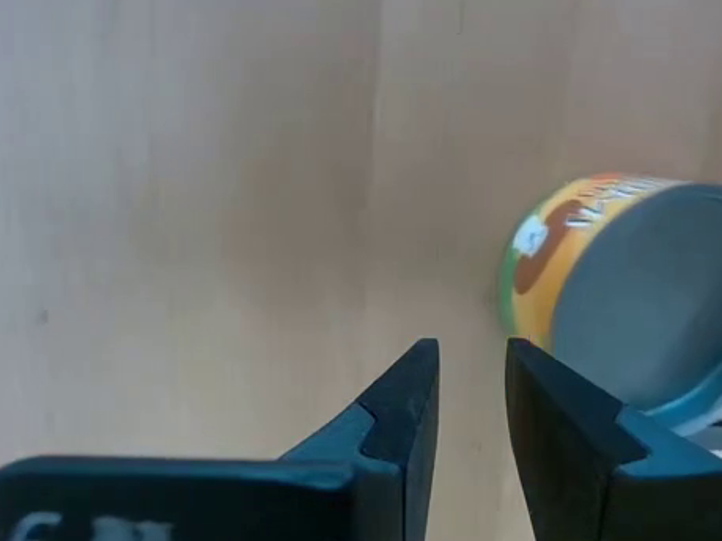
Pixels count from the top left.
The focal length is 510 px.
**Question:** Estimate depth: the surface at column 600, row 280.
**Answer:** 12.1 centimeters

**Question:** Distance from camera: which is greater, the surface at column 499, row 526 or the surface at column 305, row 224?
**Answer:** the surface at column 499, row 526

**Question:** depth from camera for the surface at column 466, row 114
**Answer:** 12.6 centimeters

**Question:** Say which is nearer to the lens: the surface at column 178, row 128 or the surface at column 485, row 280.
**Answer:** the surface at column 178, row 128

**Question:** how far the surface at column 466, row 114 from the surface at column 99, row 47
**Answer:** 8.2 centimeters

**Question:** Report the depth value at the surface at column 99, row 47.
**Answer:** 11.2 centimeters

